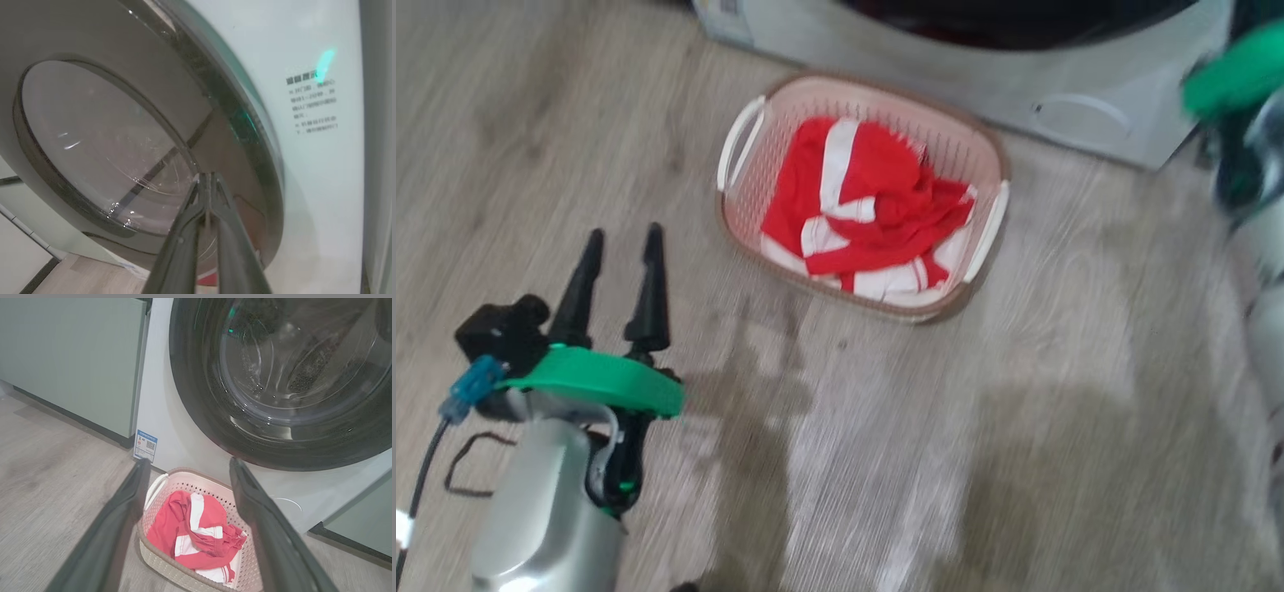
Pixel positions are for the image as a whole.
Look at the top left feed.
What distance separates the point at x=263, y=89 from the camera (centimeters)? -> 16.1
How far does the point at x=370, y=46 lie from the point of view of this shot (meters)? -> 0.128
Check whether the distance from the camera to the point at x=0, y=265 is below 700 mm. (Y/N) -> N.
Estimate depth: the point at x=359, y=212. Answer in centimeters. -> 18.6
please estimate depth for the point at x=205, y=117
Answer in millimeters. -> 172
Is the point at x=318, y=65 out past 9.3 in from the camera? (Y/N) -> N.
